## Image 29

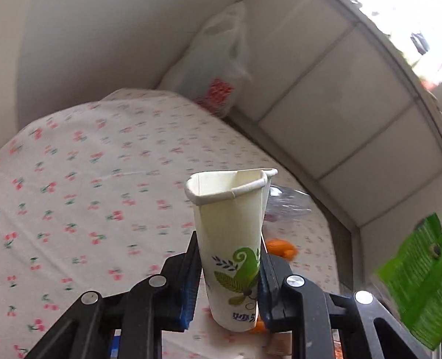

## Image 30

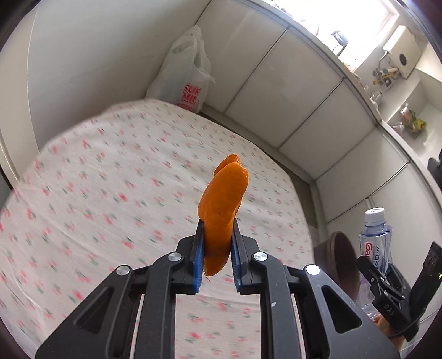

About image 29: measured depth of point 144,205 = 26.5 centimeters.
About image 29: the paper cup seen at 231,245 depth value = 8.2 centimeters.
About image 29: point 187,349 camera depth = 18.8 centimeters.
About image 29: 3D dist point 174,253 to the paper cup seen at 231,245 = 19.0 centimeters.
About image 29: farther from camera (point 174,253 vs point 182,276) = Point 174,253.
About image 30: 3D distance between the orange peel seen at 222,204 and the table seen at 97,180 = 22.0 centimeters.
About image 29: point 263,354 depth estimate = 22.6 centimeters.
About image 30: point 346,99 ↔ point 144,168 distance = 102.9 centimeters.
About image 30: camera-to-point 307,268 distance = 6.3 centimeters.
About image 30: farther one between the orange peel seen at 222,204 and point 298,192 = Point 298,192.
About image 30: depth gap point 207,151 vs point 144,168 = 10.6 centimeters.
